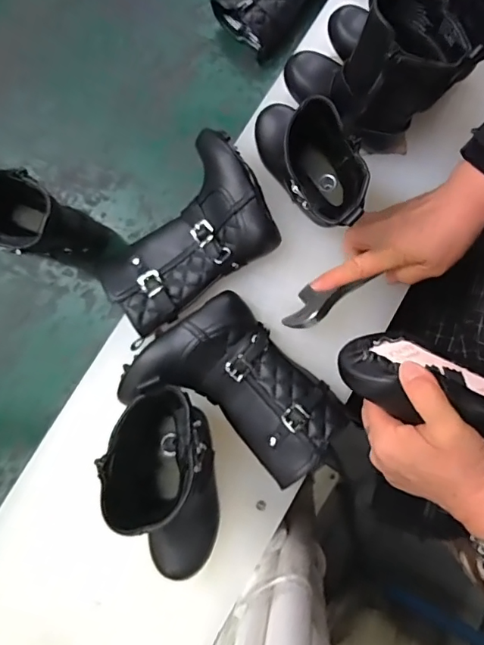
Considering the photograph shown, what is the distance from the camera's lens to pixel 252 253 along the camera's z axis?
472 millimetres

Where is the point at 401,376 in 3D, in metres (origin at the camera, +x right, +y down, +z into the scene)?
(0.115, 0.037, 0.345)

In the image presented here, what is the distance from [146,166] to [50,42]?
0.226m

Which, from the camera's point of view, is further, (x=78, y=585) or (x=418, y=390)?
(x=78, y=585)

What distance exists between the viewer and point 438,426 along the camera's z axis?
1.066ft

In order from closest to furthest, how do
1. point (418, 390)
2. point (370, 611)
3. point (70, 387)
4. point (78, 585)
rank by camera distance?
point (418, 390)
point (78, 585)
point (70, 387)
point (370, 611)

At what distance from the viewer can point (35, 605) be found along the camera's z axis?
512 millimetres

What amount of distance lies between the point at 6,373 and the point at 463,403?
0.477 metres

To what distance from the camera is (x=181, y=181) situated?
1.889 feet

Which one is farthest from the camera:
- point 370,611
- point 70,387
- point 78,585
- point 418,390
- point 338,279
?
point 370,611

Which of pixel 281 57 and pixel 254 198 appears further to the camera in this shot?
pixel 281 57

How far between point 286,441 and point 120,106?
44.3cm

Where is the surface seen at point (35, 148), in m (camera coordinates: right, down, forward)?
(-0.250, -0.216, 0.604)

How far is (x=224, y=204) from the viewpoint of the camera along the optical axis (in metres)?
0.461

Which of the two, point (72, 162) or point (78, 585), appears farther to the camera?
point (72, 162)

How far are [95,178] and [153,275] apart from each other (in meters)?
0.193

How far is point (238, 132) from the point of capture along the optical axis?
1.887 feet

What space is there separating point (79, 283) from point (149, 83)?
266 millimetres

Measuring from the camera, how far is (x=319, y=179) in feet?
1.408

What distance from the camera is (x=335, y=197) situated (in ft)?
1.396

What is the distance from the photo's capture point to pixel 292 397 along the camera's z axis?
17.86 inches

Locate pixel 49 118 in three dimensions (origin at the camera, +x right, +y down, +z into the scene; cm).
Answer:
(-23.7, -25.6, 60.6)

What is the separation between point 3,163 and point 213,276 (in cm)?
32.3
